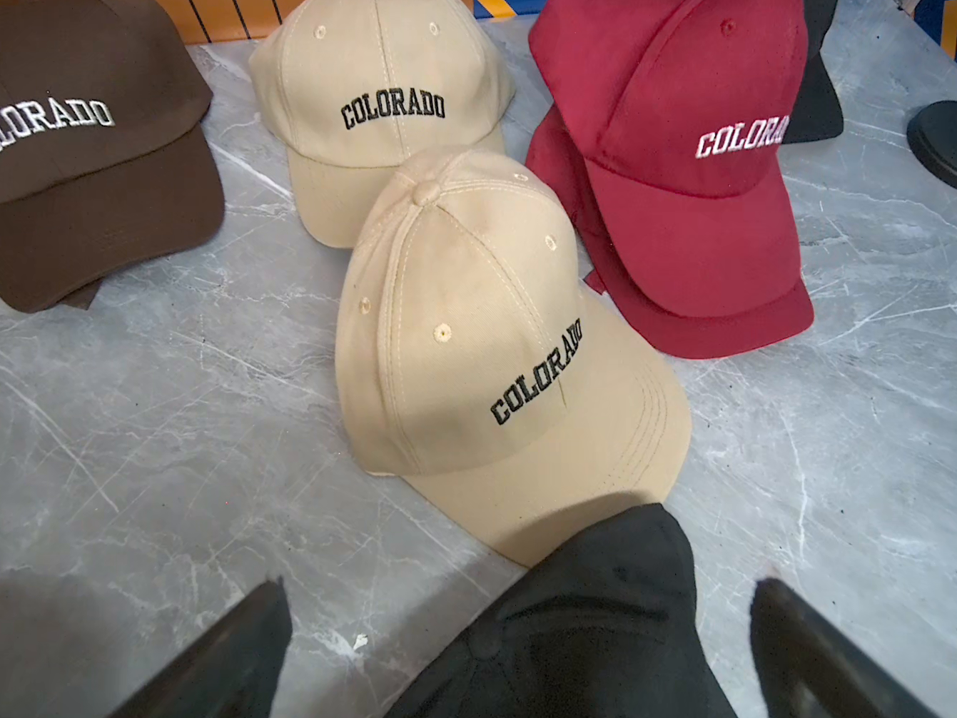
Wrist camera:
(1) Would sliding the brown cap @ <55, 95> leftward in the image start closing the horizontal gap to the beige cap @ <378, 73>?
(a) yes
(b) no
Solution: b
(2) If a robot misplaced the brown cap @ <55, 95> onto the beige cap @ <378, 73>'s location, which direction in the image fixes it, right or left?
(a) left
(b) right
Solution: a
